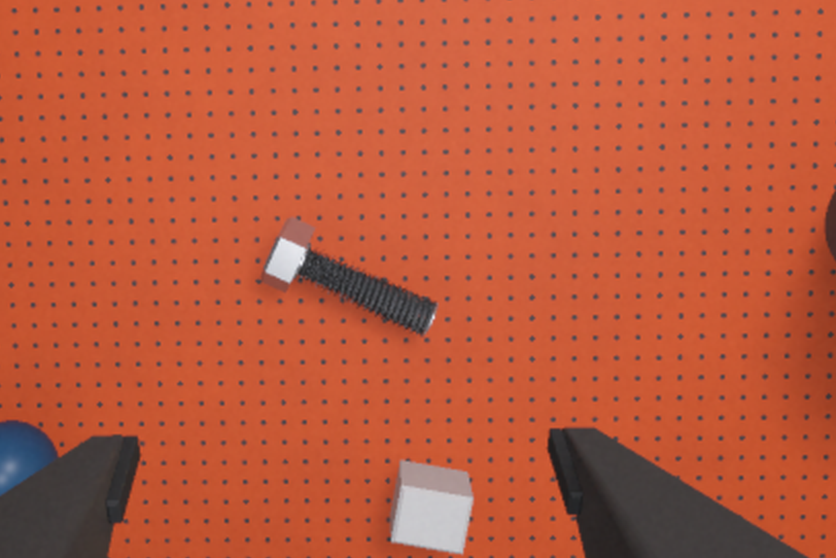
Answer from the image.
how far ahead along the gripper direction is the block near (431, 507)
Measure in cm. 16.0 cm
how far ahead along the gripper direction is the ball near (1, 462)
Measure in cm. 16.7 cm
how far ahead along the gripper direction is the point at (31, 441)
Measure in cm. 17.8 cm
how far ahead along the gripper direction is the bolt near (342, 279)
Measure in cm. 20.1 cm
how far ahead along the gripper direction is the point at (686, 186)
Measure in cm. 22.2 cm
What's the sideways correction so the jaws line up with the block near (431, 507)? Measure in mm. Right by 35 mm
